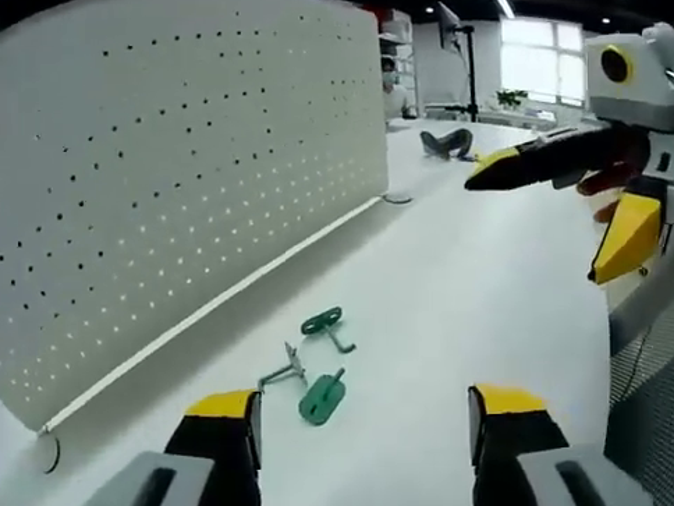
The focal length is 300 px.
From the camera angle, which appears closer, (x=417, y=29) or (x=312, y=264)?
(x=312, y=264)

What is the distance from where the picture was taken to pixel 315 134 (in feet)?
1.289

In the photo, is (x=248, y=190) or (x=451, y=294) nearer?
(x=451, y=294)

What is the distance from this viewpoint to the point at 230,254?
13.39 inches

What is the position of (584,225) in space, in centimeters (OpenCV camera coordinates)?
(44.2, -5.1, 39.0)

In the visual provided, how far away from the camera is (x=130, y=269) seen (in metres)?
0.243

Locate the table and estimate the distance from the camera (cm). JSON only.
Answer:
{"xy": [532, 230], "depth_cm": 39.7}

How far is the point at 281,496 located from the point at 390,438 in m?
0.089

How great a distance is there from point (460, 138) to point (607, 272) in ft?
2.884

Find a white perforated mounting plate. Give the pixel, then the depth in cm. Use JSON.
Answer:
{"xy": [159, 177], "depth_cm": 24.6}

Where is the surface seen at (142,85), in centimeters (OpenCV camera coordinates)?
(-18.7, -15.5, 19.9)

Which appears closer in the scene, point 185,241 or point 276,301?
point 185,241

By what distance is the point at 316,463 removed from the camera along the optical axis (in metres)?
0.168

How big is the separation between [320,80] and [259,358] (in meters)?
0.365

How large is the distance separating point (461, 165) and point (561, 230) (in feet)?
1.376

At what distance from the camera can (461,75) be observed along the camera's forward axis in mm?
4136

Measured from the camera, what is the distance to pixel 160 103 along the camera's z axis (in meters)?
0.222

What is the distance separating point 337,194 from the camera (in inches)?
18.35

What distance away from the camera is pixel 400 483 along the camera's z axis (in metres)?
0.147
